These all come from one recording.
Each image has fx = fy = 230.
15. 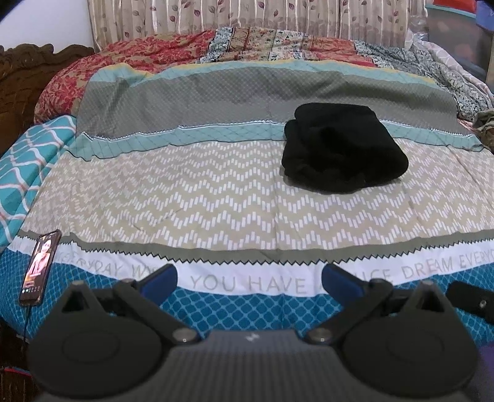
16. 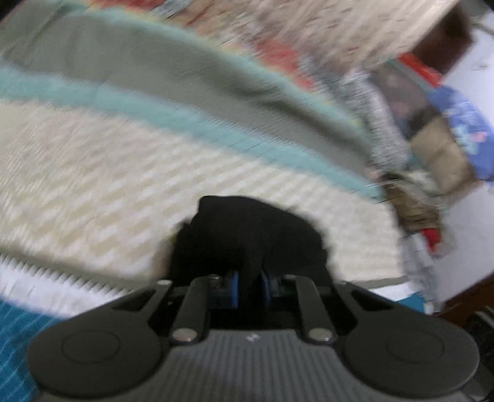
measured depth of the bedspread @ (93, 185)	232 millimeters
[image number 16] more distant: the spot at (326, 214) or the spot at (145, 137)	the spot at (326, 214)
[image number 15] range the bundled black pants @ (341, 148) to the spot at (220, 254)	223 millimeters
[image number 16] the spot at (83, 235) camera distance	197 millimeters
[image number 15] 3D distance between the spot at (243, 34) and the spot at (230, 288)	1045 millimeters
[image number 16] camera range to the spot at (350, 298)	79 millimeters
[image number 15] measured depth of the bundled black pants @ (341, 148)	308 millimeters
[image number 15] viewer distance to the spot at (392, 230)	271 millimeters
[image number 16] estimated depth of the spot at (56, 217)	185 millimeters
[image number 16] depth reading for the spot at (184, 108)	437 millimeters
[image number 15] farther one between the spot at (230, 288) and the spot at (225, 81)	the spot at (225, 81)
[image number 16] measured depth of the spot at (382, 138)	903 millimeters
